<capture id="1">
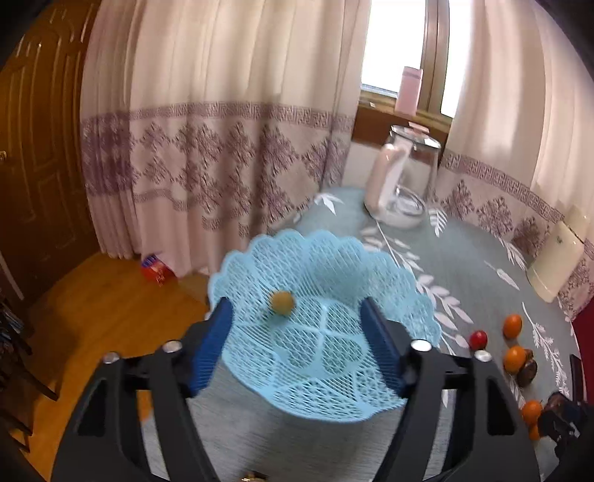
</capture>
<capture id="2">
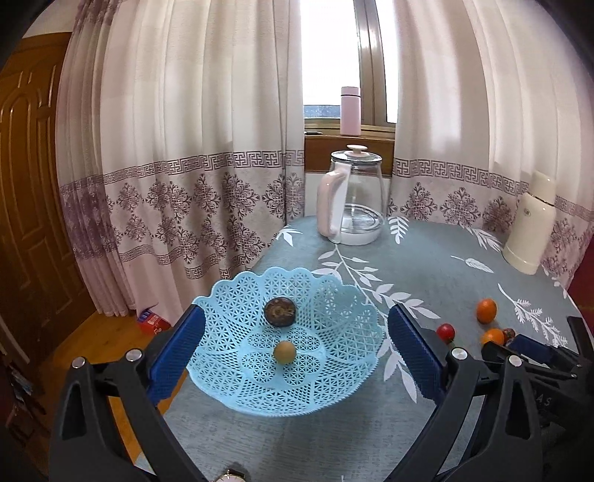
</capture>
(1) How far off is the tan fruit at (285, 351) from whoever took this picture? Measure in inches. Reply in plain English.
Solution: The depth of the tan fruit at (285, 351) is 8.9 in.
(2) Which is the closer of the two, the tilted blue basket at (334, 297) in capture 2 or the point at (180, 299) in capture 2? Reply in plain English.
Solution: Comparing the tilted blue basket at (334, 297) in capture 2 and the point at (180, 299) in capture 2, the smaller distance from the camera belongs to the tilted blue basket at (334, 297) in capture 2.
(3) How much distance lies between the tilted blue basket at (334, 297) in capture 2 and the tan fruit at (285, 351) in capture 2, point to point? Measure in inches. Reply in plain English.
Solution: The distance from the tilted blue basket at (334, 297) in capture 2 to the tan fruit at (285, 351) in capture 2 is 4.1 in.
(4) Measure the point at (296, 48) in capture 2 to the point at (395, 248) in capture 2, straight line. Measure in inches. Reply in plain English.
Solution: Going straight from the point at (296, 48) in capture 2 to the point at (395, 248) in capture 2 covers 24.7 in.
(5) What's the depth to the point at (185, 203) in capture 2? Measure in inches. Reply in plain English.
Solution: The point at (185, 203) in capture 2 is at a depth of 27.8 in.
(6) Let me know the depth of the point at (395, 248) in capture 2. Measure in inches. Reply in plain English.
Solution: The point at (395, 248) in capture 2 has a depth from the camera of 18.3 in.
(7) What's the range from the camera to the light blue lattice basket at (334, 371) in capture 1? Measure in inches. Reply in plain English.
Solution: The light blue lattice basket at (334, 371) in capture 1 is at a depth of 7.4 in.
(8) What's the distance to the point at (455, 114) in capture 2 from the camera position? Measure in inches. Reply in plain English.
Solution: The camera is separated from the point at (455, 114) in capture 2 by 18.3 in.
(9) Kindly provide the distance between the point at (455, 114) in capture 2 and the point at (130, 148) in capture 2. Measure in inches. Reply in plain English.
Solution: The segment joining the point at (455, 114) in capture 2 and the point at (130, 148) in capture 2 has a length of 48.2 in.
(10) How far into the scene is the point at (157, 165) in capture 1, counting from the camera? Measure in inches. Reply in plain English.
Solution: The estimated depth of the point at (157, 165) in capture 1 from the camera is 34.7 in.
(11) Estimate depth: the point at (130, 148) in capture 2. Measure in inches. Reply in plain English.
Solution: Along the camera's viewing axis, the point at (130, 148) in capture 2 is 29.4 in out.
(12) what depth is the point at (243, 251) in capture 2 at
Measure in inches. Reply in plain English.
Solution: Measured from the camera, the point at (243, 251) in capture 2 is 31.0 in away.
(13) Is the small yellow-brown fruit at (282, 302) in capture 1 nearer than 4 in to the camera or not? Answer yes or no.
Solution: no
